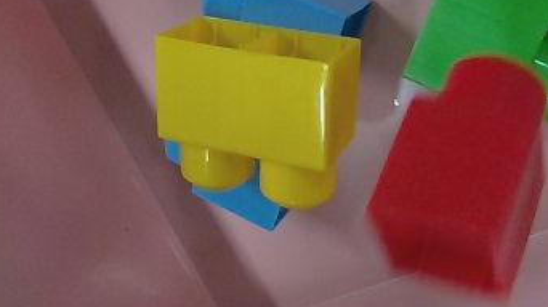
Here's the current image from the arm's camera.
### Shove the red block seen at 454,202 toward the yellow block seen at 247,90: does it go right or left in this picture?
left

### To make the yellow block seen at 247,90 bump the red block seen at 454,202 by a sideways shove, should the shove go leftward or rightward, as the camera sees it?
rightward

